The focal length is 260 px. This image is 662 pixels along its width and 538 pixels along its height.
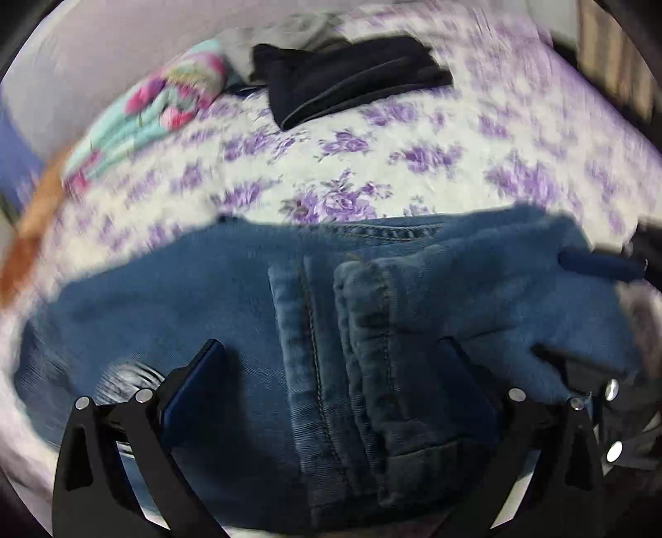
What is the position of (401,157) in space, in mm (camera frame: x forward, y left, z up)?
(204, -65, 103)

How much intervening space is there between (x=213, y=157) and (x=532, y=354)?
321mm

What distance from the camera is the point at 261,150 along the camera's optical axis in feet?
0.78

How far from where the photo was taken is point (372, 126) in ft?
0.77

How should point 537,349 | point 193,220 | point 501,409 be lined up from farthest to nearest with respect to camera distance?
point 193,220
point 537,349
point 501,409

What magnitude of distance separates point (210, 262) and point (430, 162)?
0.638 ft

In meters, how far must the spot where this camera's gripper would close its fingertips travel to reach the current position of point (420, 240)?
0.07

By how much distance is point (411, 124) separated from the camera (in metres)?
0.23

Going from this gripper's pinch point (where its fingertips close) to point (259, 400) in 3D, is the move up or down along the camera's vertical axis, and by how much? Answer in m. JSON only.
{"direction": "down", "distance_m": 0.026}

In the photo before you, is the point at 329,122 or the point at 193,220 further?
the point at 329,122

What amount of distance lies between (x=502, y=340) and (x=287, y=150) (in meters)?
0.24

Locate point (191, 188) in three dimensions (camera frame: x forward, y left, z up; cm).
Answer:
(21.0, 13.2, 8.0)

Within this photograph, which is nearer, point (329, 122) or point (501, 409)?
point (501, 409)

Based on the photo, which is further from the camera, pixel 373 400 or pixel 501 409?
pixel 373 400

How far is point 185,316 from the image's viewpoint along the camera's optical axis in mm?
127

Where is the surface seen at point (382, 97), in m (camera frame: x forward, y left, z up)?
(0.262, -0.068, 0.222)

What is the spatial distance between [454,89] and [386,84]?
0.389 feet

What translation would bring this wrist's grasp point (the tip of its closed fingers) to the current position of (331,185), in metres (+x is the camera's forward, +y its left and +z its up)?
(0.064, -0.002, 0.104)

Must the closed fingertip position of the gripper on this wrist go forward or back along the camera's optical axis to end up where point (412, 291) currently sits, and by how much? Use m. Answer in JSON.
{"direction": "back", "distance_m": 0.021}

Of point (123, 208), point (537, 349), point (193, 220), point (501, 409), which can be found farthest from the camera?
point (123, 208)

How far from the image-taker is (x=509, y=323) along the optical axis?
10.5cm

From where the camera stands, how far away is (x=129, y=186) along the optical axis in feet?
0.87

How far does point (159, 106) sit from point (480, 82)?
56.6 cm

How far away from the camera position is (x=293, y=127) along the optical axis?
0.843 feet

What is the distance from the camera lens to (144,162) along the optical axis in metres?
0.29

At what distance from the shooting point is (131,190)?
0.842 ft

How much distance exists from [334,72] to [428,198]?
0.24m
